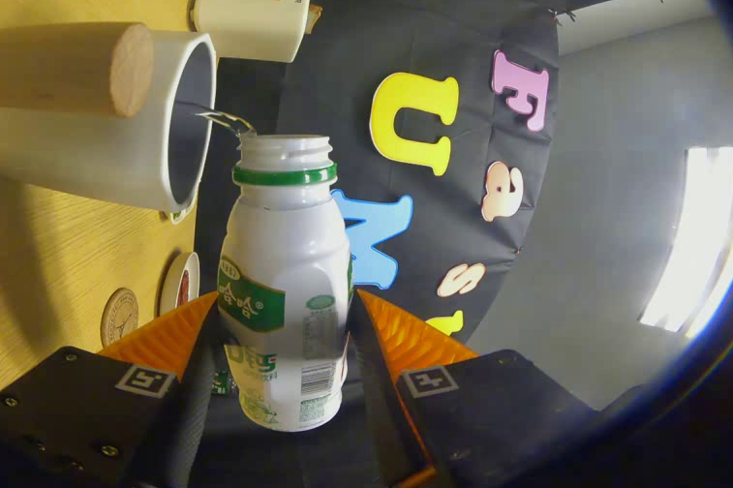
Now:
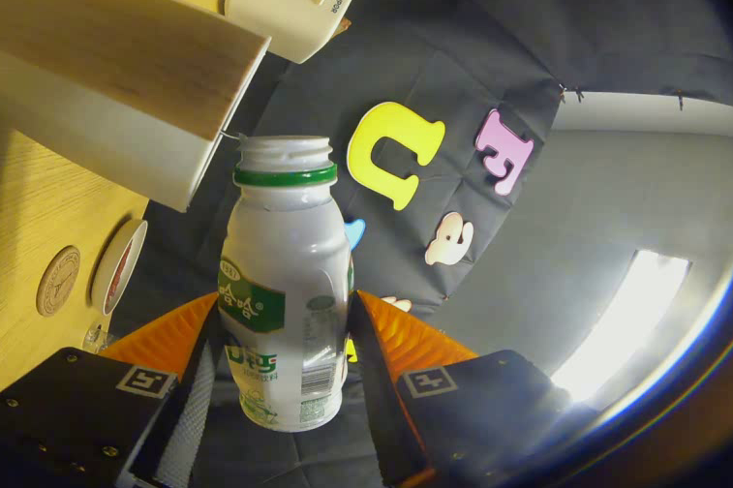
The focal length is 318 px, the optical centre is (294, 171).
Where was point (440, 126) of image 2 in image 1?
[451, 82]
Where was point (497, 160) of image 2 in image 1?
[519, 98]
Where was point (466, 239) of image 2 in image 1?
[517, 186]
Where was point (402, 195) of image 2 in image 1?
[438, 159]
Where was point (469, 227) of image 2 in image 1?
[516, 172]
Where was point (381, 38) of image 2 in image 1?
[362, 15]
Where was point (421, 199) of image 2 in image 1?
[459, 158]
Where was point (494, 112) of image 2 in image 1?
[498, 54]
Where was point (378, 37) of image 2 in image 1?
[359, 15]
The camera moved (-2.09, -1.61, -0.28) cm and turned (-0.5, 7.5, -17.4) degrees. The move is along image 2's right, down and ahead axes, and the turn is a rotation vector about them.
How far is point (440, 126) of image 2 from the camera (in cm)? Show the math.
In image 1: (451, 82)
Lens distortion: too large to triangulate
Depth ≈ 113.5 cm
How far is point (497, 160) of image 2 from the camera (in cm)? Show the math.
In image 1: (519, 98)
Lens distortion: too large to triangulate
Depth ≈ 126.0 cm
